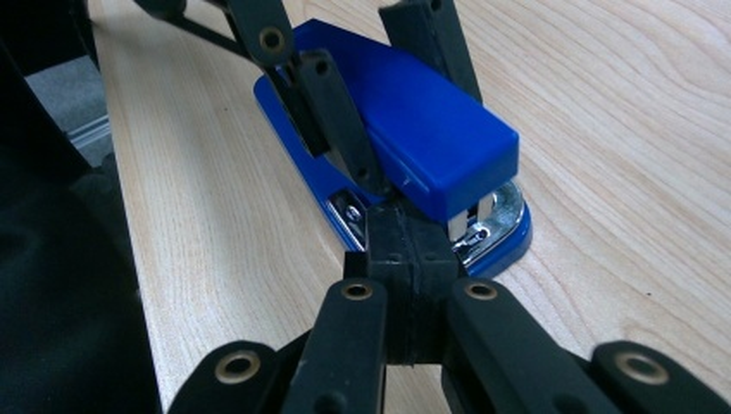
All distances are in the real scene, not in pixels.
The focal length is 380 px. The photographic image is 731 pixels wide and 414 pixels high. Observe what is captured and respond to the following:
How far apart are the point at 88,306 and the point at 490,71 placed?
215 mm

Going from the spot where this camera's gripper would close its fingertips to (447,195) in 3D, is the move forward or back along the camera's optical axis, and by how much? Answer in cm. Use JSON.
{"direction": "back", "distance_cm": 3.5}

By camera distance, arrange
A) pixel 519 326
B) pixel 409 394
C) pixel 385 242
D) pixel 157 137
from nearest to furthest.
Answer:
1. pixel 519 326
2. pixel 385 242
3. pixel 409 394
4. pixel 157 137

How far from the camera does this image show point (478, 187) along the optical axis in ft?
0.257

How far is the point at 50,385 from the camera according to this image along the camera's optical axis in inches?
5.69

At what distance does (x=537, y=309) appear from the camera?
0.113 metres

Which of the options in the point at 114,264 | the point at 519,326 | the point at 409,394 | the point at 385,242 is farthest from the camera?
the point at 114,264

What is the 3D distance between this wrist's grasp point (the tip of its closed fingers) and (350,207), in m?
0.022

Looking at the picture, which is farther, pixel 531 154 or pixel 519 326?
pixel 531 154

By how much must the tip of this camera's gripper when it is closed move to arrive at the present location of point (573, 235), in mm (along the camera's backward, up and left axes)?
(-11, -1, -60)

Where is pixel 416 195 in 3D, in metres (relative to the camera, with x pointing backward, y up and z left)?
(-0.078, 0.003, -0.011)

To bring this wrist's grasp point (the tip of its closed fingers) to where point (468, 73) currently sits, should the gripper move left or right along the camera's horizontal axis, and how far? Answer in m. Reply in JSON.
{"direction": "right", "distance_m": 0.018}

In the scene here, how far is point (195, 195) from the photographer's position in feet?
0.524

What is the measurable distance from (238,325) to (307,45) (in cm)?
9.4

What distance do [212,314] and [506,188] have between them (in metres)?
0.107

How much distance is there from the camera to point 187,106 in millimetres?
192

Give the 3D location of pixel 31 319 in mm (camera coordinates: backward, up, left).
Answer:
(-158, -48, 141)

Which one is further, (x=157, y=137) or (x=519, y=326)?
(x=157, y=137)

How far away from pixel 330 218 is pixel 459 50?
0.068 meters

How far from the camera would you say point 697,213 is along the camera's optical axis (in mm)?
120

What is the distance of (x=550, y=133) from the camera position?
14.5 cm

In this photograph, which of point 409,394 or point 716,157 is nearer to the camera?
point 409,394

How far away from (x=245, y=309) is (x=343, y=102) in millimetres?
82

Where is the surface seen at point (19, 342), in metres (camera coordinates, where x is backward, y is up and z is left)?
(-0.151, -0.054, 0.139)

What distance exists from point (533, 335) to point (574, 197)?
93mm

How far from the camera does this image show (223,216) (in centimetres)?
15.1

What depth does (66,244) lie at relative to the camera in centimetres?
19.6
